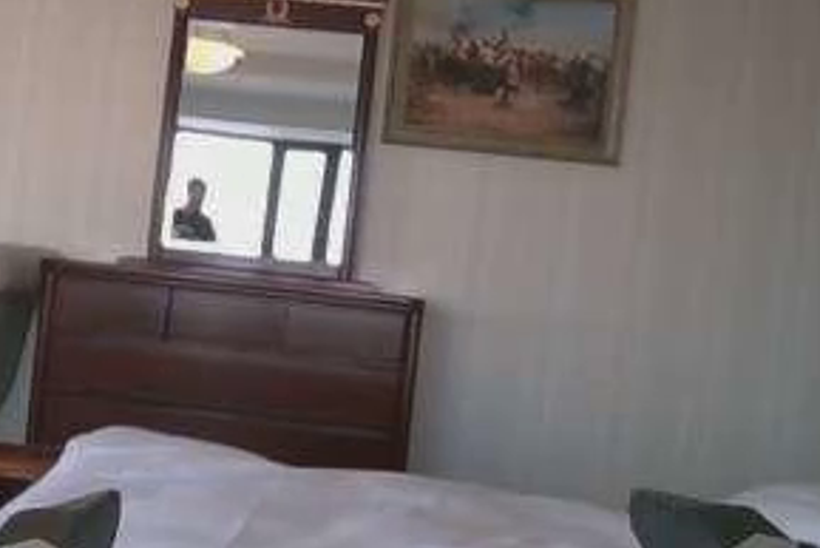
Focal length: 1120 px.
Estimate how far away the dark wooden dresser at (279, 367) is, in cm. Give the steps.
True size ≈ 111.3 cm
Edges: (37, 348), (413, 378)
Apparent size = √((413 − 37)² + (378 − 348)²) = 377 px
Distance from the camera = focal length × true size / apparent size = 1120 × 111.3 / 377 = 330.7 cm
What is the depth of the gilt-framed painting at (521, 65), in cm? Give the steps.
True size ≈ 78.0 cm
Edges: (391, 53), (626, 76)
Apparent size = √((626 − 391)² + (76 − 53)²) = 236 px
Distance from the camera = focal length × true size / apparent size = 1120 × 78.0 / 236 = 370.2 cm
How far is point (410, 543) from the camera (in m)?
1.310
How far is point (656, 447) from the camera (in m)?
3.680
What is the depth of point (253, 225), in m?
3.725
